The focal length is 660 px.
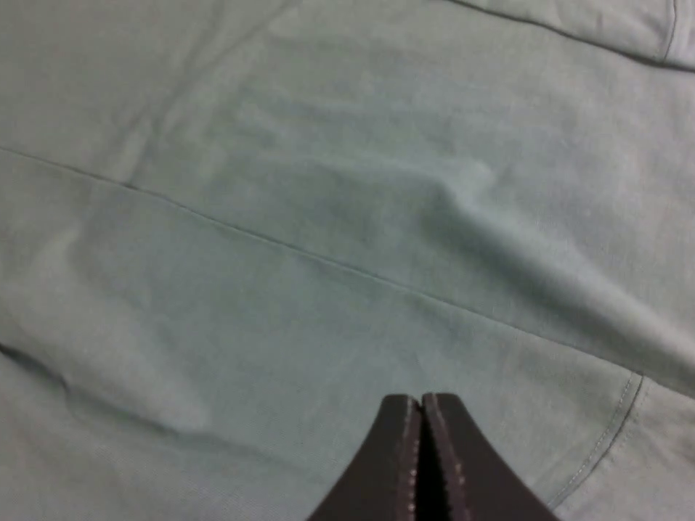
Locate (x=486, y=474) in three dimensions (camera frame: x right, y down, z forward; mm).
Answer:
(18, 28, 84)

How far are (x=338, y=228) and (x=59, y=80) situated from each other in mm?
169

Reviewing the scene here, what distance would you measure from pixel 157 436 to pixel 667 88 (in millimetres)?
264

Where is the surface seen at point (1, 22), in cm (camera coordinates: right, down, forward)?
(-18.3, -12.7, 36.9)

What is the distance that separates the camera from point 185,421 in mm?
266

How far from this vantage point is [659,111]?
0.938 feet

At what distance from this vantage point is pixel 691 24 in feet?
0.985

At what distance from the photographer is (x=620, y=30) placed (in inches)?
12.01

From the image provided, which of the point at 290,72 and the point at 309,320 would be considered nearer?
the point at 309,320

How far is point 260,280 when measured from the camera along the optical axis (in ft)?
0.937

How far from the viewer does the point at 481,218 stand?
0.280 m

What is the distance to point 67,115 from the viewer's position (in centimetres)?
33.7

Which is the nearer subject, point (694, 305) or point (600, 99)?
point (694, 305)

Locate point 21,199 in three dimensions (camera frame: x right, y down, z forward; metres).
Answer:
(-0.152, -0.028, 0.323)

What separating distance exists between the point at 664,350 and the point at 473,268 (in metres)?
0.080

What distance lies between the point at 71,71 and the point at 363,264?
0.612 ft

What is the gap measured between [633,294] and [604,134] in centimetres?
7.6

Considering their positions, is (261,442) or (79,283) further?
(79,283)

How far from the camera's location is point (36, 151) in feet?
1.090

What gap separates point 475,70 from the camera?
1.018 ft

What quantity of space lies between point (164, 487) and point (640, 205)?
0.222 m
